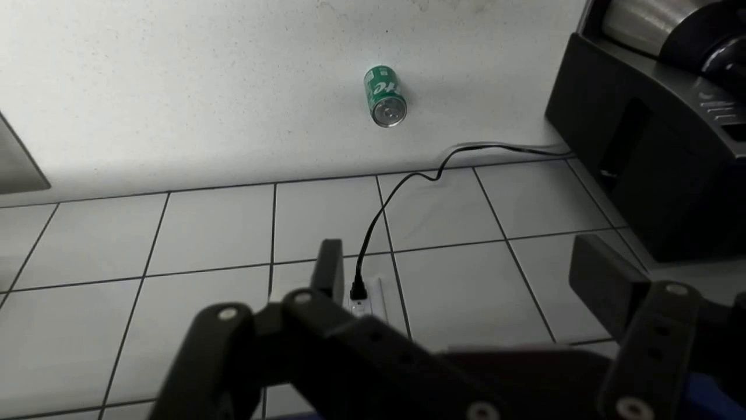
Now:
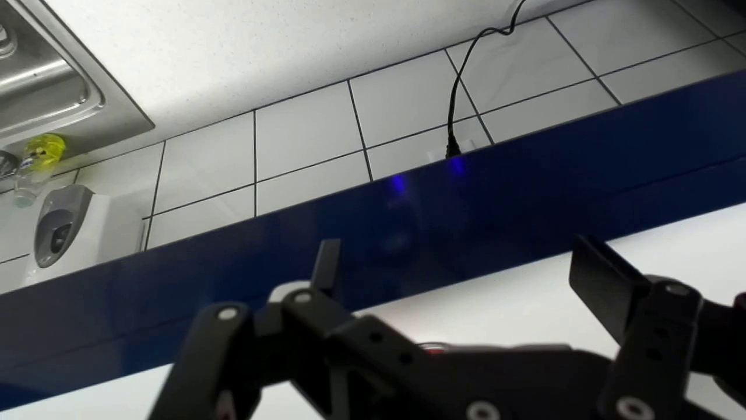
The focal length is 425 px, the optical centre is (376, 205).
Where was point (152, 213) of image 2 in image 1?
[10, 288]
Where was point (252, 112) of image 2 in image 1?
[166, 194]
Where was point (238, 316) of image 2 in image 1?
on the gripper
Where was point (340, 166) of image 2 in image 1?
[241, 277]
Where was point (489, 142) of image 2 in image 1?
[397, 285]
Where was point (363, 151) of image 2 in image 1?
[270, 266]
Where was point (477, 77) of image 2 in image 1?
[399, 213]
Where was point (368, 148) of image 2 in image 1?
[275, 263]
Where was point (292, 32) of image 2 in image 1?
[225, 131]
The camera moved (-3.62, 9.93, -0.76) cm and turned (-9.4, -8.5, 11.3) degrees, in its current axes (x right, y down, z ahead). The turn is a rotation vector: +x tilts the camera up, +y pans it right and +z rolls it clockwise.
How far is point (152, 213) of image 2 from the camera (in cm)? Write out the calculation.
Match in image 1: (10, 288)
Lens distortion: small
With the camera's turn undone = (10, 288) rotated by (9.4, 8.5, -11.3) degrees = (129, 268)
Shift in y = 268 − 213 = 55 px
Pixels from centre = 268 − 205 = 63 px
Depth = (focal length × move down − pixels from centre × move ahead) / shift = (425 × 9.93 − 63 × (-0.76)) / 55 = (4220.25 − (-47.88)) / 55 = 4268.13 / 55 = 77.6 cm
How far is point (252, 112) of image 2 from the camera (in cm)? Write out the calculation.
Match in image 1: (166, 194)
Lens distortion: small
With the camera's turn undone = (166, 194) rotated by (9.4, 8.5, -11.3) degrees = (233, 160)
Shift in y = 160 − 112 = 48 px
Pixels from centre = 160 − 205 = -45 px
Depth = (focal length × move down − pixels from centre × move ahead) / shift = (425 × 9.93 − (-45) × (-0.76)) / 48 = (4220.25 − 34.2) / 48 = 4186.05 / 48 = 87.2 cm
